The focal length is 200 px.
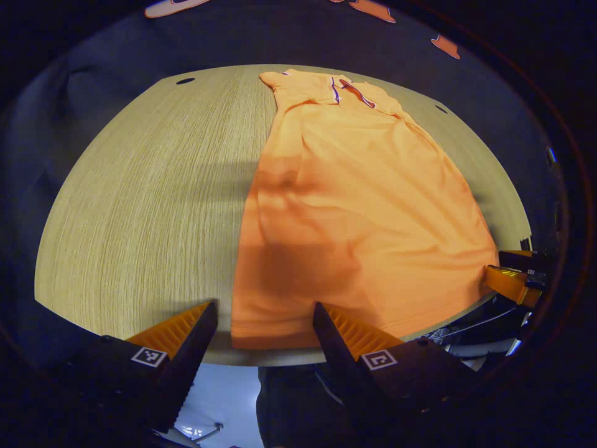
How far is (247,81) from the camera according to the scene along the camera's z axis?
1.154 ft

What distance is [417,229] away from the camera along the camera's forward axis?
194mm

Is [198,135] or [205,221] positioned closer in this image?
[205,221]

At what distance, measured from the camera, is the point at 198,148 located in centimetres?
22.5

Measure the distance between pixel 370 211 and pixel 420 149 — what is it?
0.194 meters

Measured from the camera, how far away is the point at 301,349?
0.142m

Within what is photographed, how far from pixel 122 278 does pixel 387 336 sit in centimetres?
24.0

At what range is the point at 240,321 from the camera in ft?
0.463

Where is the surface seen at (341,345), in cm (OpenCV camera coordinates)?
(2.7, 7.5, 9.0)

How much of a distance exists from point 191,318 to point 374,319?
0.500ft

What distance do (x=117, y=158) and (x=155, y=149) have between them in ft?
0.274

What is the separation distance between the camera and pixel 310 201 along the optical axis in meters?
0.197

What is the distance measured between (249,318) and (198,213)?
126 millimetres

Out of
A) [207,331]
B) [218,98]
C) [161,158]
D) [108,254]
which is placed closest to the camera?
[207,331]

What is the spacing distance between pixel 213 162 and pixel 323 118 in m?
0.187

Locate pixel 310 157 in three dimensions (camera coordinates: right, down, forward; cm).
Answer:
(1.6, -8.9, 22.6)

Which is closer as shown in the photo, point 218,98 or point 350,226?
point 350,226

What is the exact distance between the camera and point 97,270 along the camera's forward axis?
133mm

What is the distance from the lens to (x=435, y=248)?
18.8 centimetres

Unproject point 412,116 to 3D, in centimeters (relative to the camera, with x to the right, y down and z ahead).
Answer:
(29.0, -29.1, 35.4)

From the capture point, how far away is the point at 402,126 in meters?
0.294

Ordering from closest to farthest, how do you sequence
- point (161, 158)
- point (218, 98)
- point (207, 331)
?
1. point (207, 331)
2. point (161, 158)
3. point (218, 98)

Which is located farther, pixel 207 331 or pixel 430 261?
pixel 430 261
